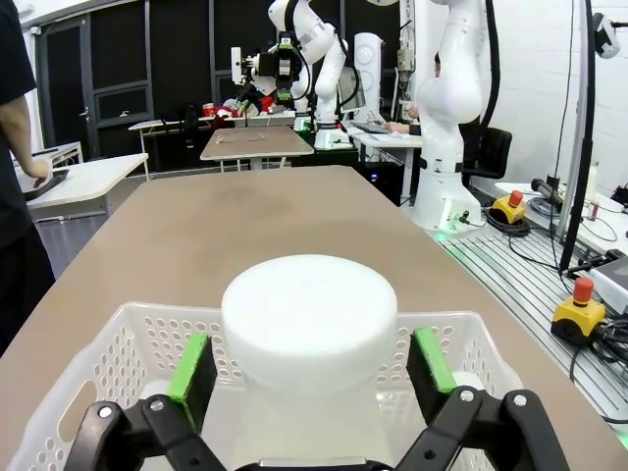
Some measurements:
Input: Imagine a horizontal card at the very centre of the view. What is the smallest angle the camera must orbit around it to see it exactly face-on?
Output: 66 deg.
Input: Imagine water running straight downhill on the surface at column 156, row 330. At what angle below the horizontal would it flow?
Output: 86 deg.
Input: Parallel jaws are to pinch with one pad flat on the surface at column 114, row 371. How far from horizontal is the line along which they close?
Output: 4 deg.
